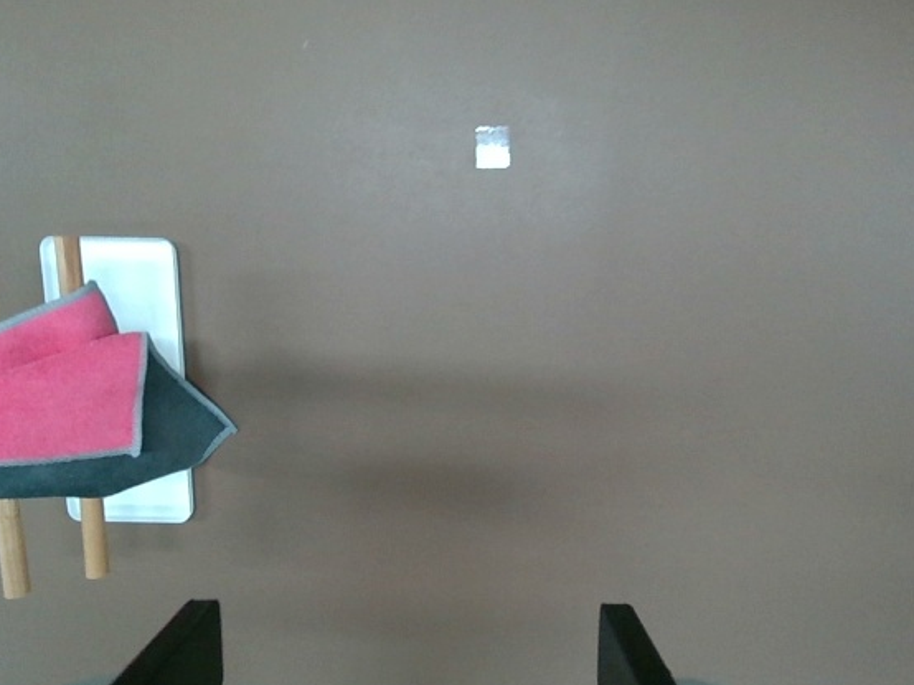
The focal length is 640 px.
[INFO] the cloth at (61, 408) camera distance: 16.3 inches
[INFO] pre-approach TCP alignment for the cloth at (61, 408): left 9.7 inches, then up 0.7 inches
